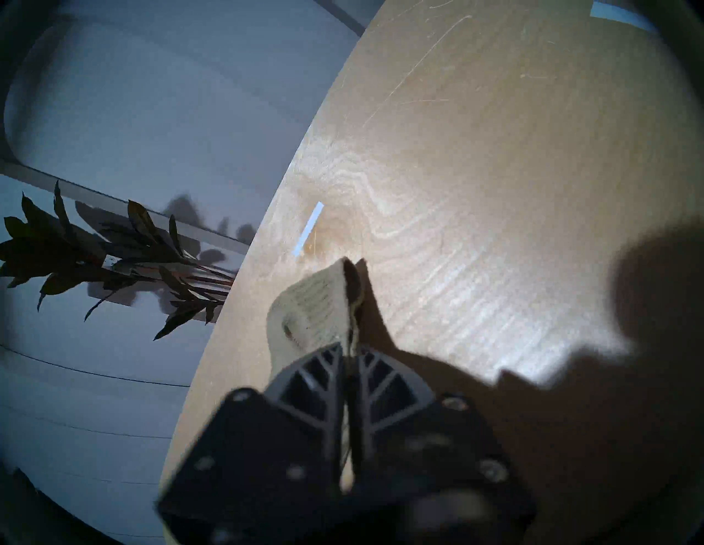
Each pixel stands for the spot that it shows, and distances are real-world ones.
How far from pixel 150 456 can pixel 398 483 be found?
2538 millimetres

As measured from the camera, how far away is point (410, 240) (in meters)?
0.12

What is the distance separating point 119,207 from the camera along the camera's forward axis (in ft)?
3.84

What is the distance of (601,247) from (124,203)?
5.635 ft

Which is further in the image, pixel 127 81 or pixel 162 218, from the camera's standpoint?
pixel 162 218

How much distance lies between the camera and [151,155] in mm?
1202

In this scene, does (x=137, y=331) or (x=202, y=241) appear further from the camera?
(x=137, y=331)

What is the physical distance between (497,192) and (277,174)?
1609 millimetres

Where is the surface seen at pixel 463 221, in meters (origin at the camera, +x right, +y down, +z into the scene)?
(0.044, -0.019, 0.100)

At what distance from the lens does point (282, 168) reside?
1.53m

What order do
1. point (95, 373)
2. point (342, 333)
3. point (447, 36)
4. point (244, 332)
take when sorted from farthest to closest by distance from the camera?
point (95, 373), point (244, 332), point (447, 36), point (342, 333)

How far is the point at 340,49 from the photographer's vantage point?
1194mm

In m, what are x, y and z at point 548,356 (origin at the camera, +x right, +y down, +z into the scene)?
(0.056, 0.024, 0.068)

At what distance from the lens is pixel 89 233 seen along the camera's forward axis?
1.06 meters

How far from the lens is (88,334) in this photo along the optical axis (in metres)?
1.40

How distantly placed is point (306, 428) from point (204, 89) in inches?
62.99

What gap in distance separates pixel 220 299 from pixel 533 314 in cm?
156.1

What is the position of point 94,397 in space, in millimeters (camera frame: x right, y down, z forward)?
(-1696, 848, 1427)

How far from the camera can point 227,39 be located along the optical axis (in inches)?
38.24

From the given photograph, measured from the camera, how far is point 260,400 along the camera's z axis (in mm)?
69

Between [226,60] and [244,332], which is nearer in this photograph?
[244,332]

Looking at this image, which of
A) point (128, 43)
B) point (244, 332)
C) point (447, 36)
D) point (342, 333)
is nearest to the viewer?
point (342, 333)

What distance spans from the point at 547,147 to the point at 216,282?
4.944ft
